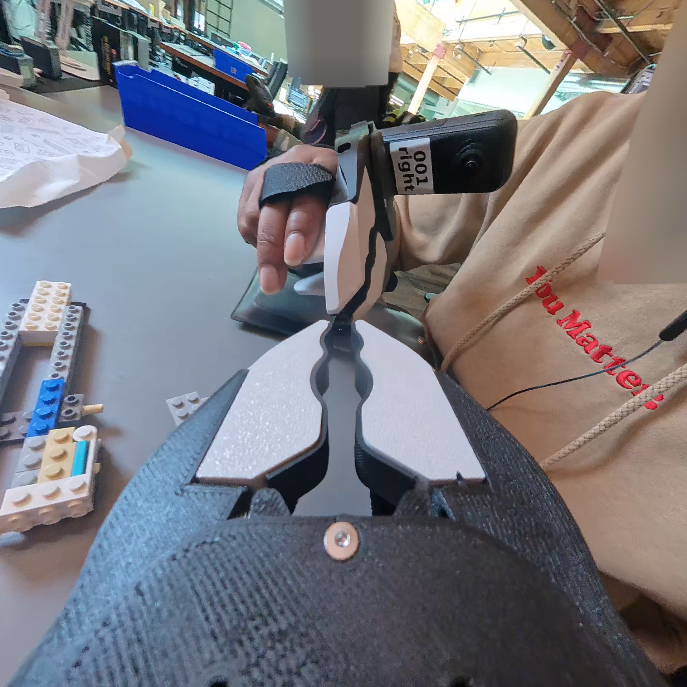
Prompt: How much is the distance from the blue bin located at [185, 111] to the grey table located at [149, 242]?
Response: ~506 mm

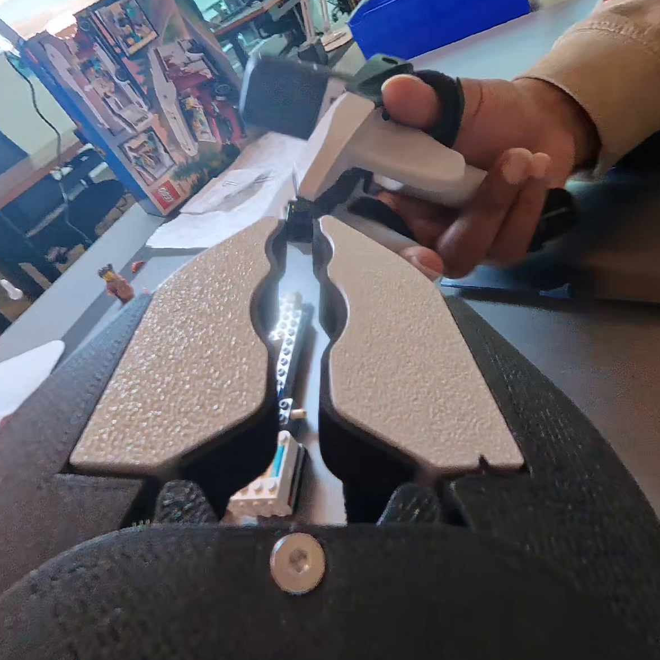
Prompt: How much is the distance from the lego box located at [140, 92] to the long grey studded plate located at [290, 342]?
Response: ~453 mm

